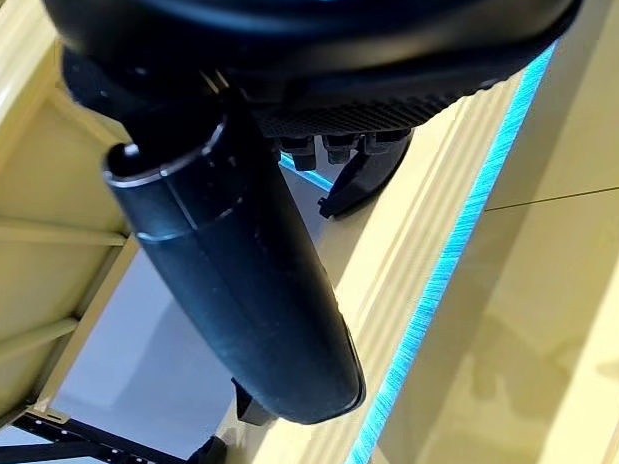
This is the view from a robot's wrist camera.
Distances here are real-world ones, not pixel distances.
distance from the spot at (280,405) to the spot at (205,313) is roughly 3.6 cm
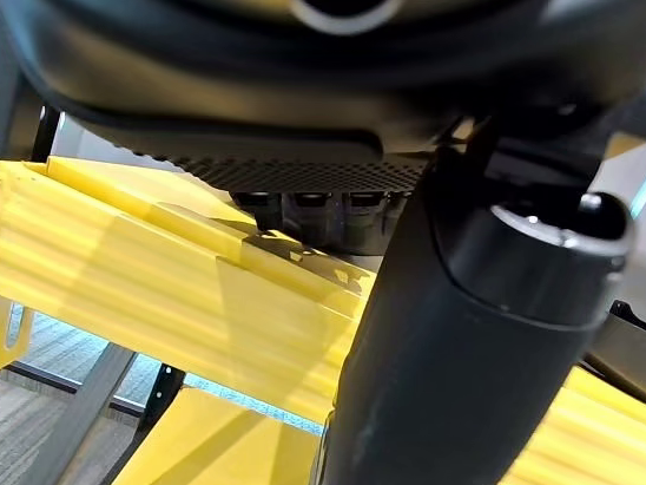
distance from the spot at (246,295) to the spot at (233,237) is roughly 2.2 cm
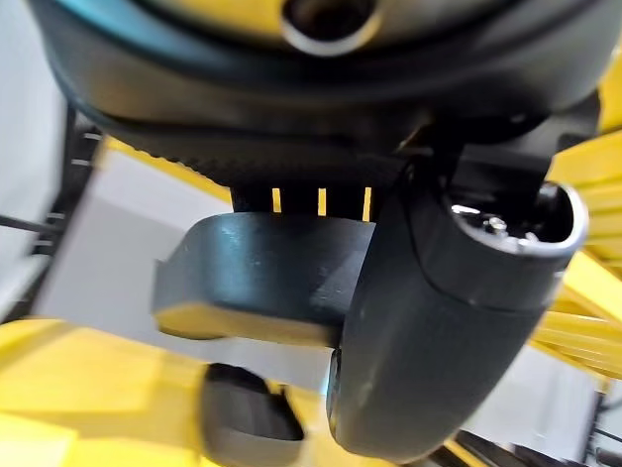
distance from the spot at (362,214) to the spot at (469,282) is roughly 5.2 cm
